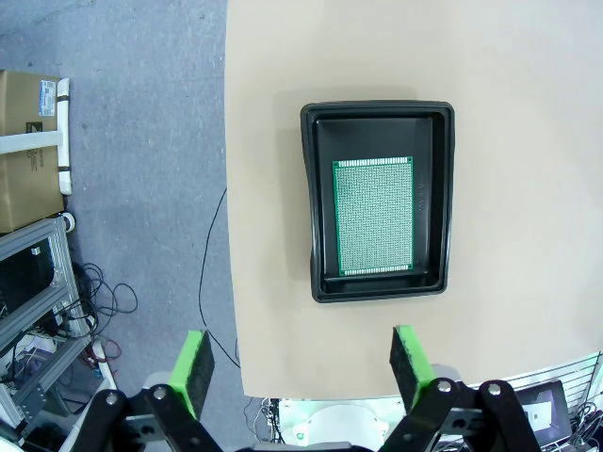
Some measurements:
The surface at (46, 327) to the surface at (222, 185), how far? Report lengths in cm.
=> 102.4 cm
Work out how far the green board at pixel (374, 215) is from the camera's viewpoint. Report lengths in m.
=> 0.333 m
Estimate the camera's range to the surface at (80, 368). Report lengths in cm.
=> 151.8 cm
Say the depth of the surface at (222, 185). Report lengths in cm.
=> 121.8 cm
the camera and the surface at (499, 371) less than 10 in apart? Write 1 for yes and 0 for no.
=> 0
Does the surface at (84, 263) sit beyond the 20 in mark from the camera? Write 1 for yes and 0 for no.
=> 1
